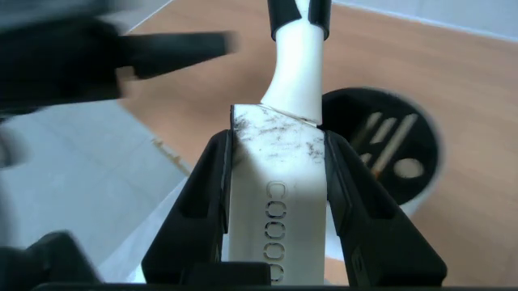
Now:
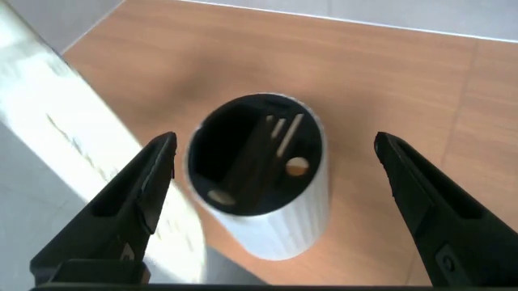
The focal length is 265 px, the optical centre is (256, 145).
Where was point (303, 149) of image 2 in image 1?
[419, 150]
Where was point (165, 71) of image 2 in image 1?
[237, 54]
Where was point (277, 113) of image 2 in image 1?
[386, 111]
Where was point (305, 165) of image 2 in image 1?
[420, 168]
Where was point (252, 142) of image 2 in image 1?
[357, 136]
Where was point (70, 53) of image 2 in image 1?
[147, 27]
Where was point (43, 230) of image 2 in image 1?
[95, 187]
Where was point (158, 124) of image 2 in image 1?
[226, 104]
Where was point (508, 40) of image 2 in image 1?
out of view
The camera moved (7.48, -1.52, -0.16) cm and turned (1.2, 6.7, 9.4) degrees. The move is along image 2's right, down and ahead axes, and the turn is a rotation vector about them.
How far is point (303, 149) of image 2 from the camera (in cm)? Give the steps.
Same point in image 1: (419, 150)
Lens distortion: small
Corrected for the turn = (419, 150) rotated by (-1.2, -6.7, -9.4) degrees = (378, 132)
Shift in x = 378 - 303 = 75 px
Pixels from centre = 378 - 256 = 122 px
Depth = (focal length · move right - pixels from centre · move ahead) / shift = (265 · 7.48 - 122 · (-0.16)) / 75 = (1982.2 - (-19.52)) / 75 = 2001.72 / 75 = 26.7 cm
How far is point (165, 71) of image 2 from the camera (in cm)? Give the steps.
Same point in image 1: (237, 54)
Lens distortion: small
Corrected for the turn = (237, 54) rotated by (-1.2, -6.7, -9.4) degrees = (191, 65)
Shift in x = 191 - 165 = 26 px
Pixels from centre = 191 - 256 = -65 px
Depth = (focal length · move right - pixels from centre · move ahead) / shift = (265 · 7.48 - (-65) · (-0.16)) / 26 = (1982.2 - 10.4) / 26 = 1971.8 / 26 = 75.8 cm
